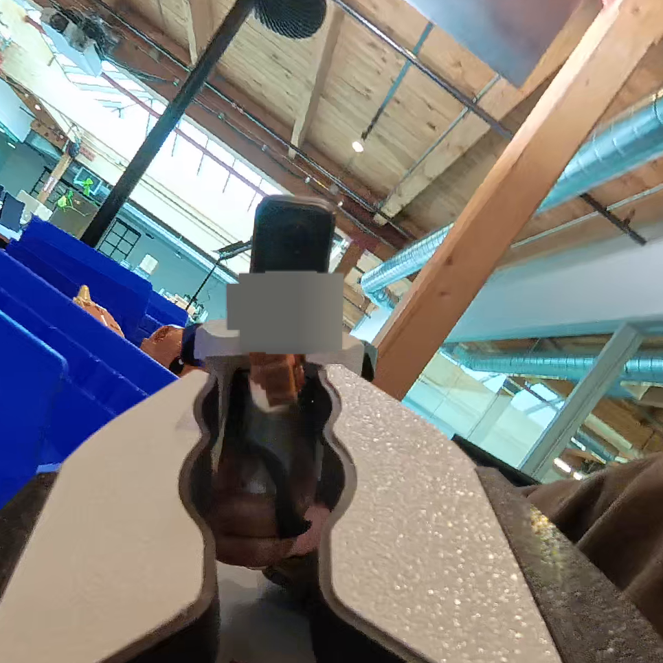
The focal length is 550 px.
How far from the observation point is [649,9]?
2.14 metres

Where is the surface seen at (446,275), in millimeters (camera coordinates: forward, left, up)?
(1977, -370, 156)

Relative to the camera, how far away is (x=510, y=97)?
145.96 inches

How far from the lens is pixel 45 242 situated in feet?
3.25

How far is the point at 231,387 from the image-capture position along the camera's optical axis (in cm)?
19.7

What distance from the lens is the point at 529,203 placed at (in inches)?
80.59

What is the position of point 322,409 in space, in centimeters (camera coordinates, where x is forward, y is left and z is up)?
(12.2, 0.3, -1.9)

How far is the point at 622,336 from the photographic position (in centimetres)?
334.6

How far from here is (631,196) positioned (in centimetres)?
425.8

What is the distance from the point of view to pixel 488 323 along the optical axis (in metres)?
5.23

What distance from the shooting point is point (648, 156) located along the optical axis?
2.60 metres
